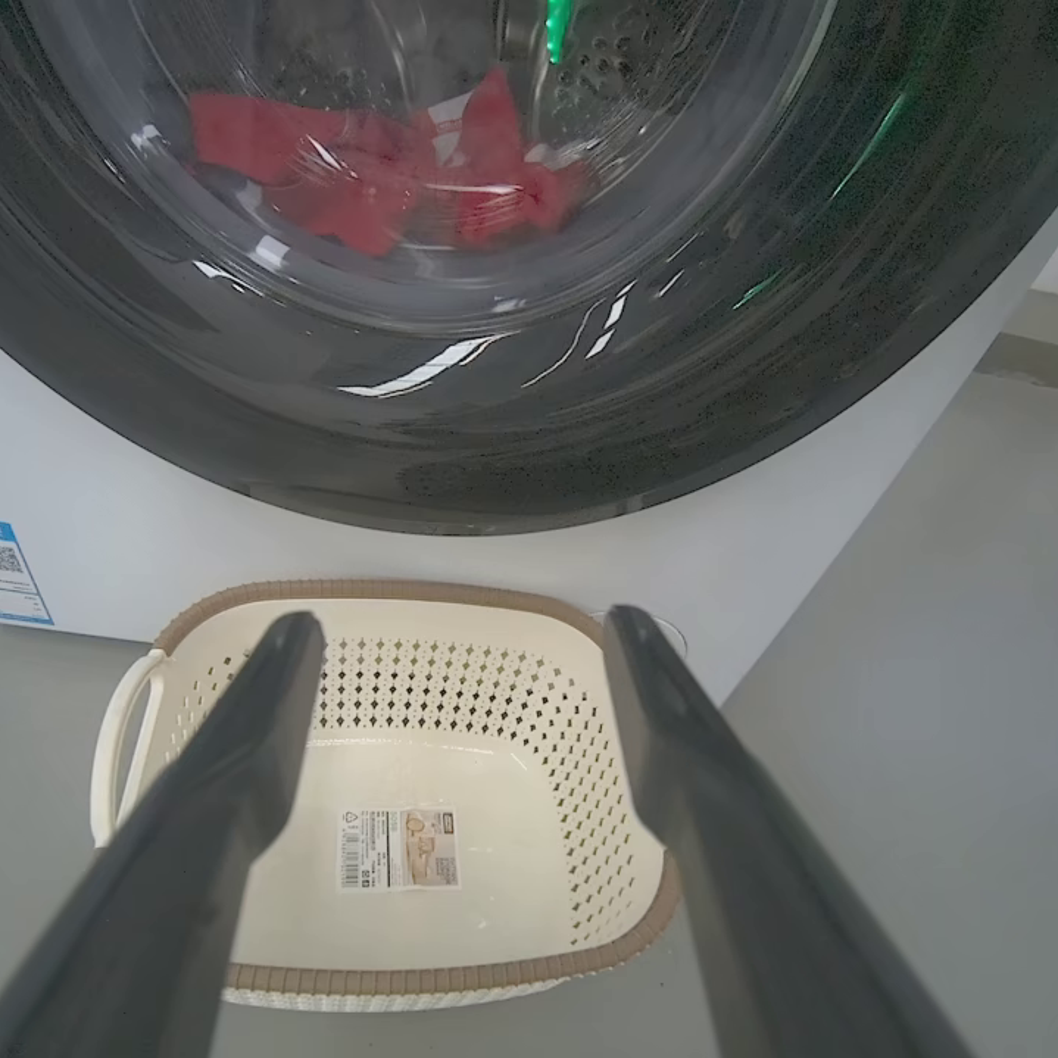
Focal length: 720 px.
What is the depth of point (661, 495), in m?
0.338
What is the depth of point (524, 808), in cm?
49.4
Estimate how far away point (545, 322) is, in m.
0.326
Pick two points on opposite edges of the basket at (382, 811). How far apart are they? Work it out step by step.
Real size ≈ 22.7 cm
Edges: (376, 582), (388, 1010)
Apparent size = √((388 − 376)² + (1010 − 582)²) = 428 px
